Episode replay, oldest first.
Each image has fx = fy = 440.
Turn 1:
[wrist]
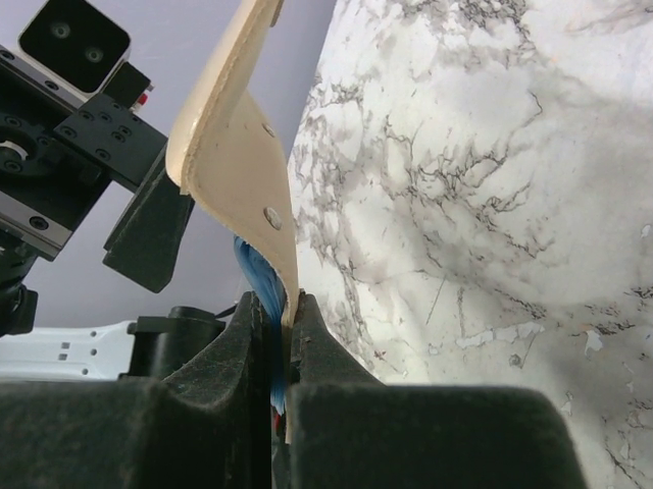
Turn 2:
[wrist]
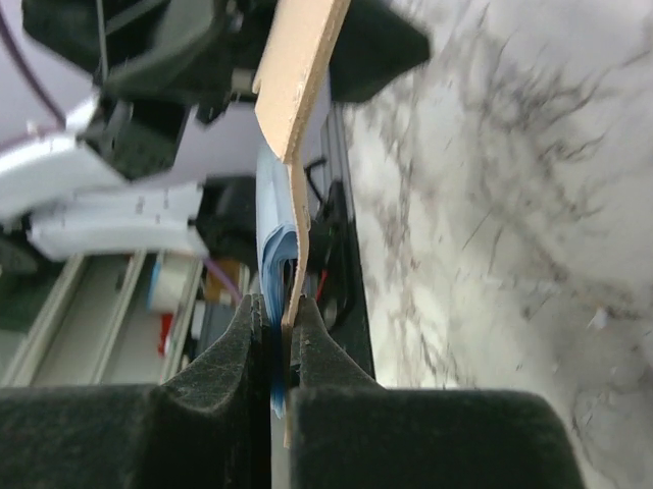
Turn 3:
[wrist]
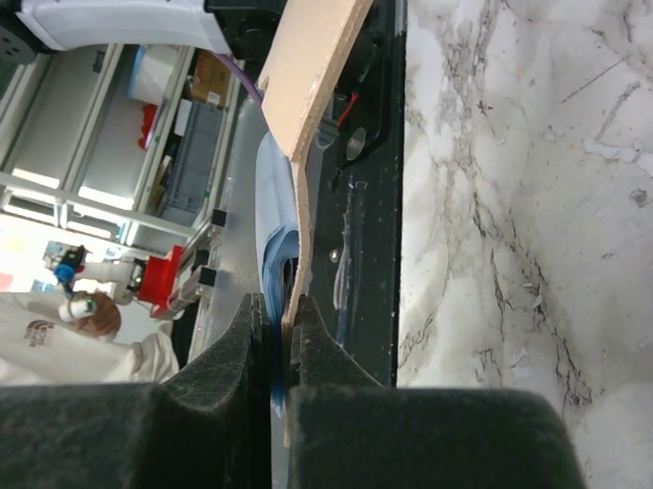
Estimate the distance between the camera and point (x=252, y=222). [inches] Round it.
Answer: approx. 25 inches
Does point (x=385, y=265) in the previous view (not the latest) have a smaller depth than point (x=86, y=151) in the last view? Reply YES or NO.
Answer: YES
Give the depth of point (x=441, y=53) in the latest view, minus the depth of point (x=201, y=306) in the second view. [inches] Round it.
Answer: -82 inches
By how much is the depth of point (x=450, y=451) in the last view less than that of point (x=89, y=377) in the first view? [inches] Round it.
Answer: 14 inches
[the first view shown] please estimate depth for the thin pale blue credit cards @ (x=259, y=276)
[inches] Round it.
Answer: approx. 5 inches
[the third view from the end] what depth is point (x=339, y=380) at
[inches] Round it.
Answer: approx. 3 inches
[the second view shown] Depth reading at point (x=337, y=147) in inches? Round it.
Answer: approx. 24 inches
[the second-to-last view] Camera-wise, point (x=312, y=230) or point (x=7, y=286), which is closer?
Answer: point (x=312, y=230)
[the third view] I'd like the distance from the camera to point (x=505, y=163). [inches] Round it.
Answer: approx. 10 inches
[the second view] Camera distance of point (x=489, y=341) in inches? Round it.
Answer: approx. 9 inches
